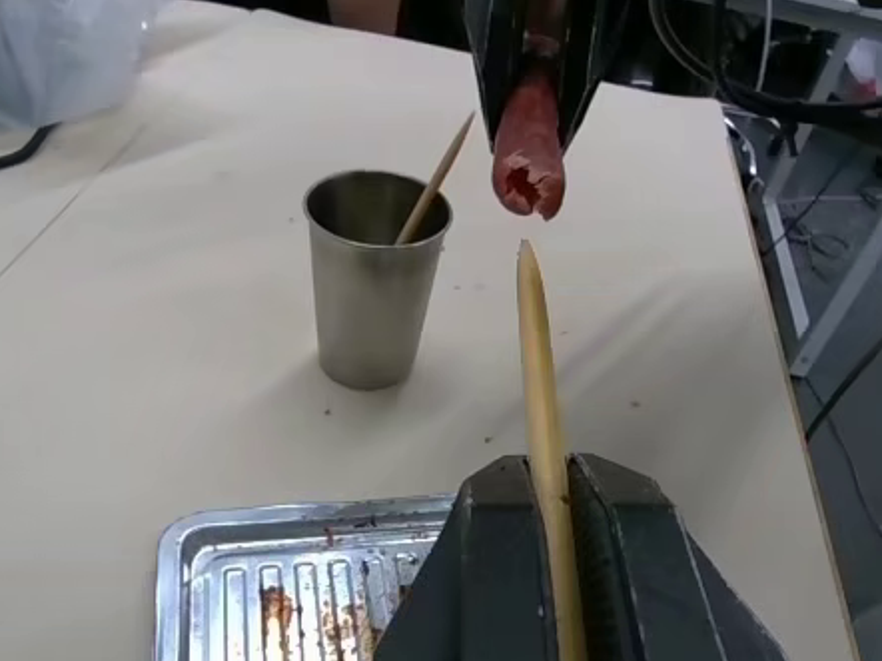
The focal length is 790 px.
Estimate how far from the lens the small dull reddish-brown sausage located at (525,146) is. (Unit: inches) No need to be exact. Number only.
6
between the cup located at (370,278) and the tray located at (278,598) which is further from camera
cup
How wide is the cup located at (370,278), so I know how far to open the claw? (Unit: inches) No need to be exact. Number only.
2
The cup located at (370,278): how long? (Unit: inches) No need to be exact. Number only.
4
